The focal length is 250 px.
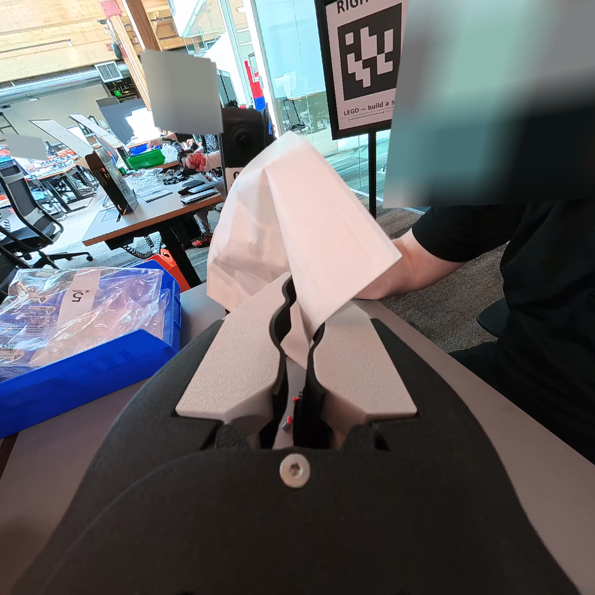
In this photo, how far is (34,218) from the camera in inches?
93.45

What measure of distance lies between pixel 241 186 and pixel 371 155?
83.7cm

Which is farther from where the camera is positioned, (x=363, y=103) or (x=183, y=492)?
(x=363, y=103)

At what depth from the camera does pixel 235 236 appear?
140 millimetres

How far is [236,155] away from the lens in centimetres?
24.4

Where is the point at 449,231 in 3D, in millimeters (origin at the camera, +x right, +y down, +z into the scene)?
(221, -96, 362)

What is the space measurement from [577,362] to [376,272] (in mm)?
365

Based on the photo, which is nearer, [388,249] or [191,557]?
[191,557]

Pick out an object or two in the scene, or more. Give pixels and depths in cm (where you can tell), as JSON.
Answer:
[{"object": "grey table", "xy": [482, 418]}, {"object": "blue bin", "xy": [80, 370], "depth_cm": 33.9}, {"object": "pole", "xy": [372, 174], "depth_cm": 84.8}]

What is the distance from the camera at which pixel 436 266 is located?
41.2cm

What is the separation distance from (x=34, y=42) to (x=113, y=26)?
1367 mm

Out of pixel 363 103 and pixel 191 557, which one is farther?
pixel 363 103

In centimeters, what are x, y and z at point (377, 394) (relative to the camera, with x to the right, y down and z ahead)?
(2.2, 2.6, 6.8)

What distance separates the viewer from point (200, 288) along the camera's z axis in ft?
1.863

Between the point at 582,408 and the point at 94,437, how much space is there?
615 mm

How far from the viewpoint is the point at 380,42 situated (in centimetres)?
62.0

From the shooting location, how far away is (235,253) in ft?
0.473

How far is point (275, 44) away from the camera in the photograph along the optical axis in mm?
2954
